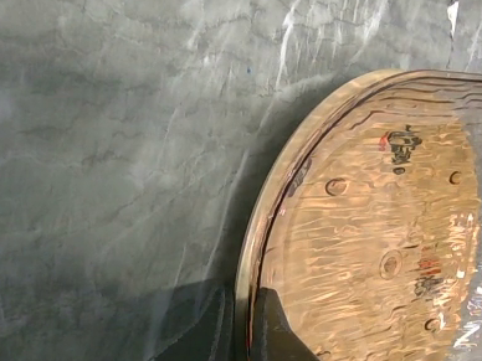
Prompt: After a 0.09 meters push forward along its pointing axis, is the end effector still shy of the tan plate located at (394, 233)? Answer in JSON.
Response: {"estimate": false}

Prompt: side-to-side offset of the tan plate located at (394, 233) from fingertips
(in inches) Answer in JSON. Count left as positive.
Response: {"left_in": -2.2}

